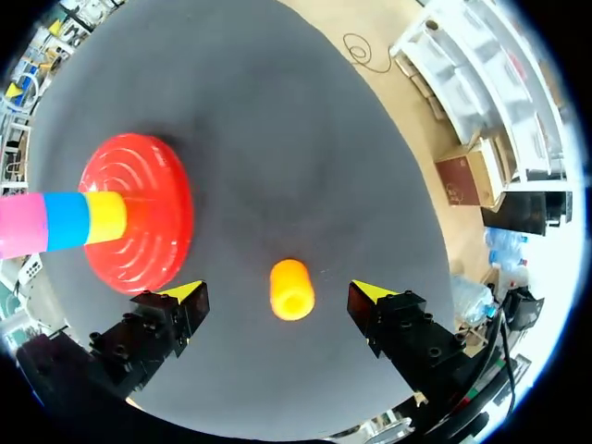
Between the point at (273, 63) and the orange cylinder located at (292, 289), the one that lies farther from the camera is the point at (273, 63).
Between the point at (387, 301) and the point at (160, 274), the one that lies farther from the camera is the point at (160, 274).
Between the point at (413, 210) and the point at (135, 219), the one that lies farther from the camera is the point at (413, 210).
